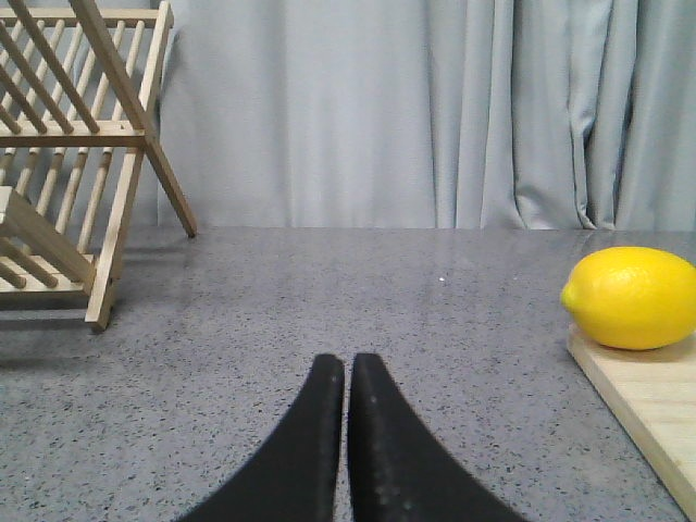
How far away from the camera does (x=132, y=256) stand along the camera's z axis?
1.980ft

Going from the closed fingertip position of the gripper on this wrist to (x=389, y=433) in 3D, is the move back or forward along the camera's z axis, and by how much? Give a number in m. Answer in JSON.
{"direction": "back", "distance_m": 0.034}

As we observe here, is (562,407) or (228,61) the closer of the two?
(562,407)

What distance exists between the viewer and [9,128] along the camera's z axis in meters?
0.47

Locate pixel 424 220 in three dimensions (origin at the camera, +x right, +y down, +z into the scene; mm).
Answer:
(103, -26, 723)

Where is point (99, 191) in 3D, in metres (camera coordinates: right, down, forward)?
(-0.220, -0.042, 0.477)

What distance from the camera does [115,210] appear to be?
0.46 metres

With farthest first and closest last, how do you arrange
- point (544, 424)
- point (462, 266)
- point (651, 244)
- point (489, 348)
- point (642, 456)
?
point (651, 244) → point (462, 266) → point (489, 348) → point (544, 424) → point (642, 456)

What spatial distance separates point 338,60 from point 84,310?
42.4 cm

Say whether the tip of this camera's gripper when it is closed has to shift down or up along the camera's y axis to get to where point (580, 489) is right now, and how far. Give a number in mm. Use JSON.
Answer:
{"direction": "down", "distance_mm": 83}

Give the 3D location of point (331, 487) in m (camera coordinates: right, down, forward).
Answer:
(-0.002, 0.032, 0.069)

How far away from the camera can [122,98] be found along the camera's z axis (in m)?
0.45

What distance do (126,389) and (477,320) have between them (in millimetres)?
264

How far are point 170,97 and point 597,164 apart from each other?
1.782 ft

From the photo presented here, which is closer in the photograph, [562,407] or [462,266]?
[562,407]

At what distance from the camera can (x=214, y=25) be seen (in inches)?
25.44

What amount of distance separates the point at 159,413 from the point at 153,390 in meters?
0.03

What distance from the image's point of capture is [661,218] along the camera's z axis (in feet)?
2.37

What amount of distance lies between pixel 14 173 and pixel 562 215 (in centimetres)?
62.5

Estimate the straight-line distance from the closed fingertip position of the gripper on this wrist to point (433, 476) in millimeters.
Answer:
46

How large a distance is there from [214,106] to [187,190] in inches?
4.62

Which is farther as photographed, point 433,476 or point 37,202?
point 37,202

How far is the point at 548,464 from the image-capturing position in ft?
0.88

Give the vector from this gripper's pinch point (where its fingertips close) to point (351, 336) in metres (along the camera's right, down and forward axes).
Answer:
(0.003, 0.041, 0.290)

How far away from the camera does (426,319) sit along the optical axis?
436 mm

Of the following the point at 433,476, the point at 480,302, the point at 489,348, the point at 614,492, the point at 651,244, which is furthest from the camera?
the point at 651,244

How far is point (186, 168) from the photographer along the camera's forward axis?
69.9 cm
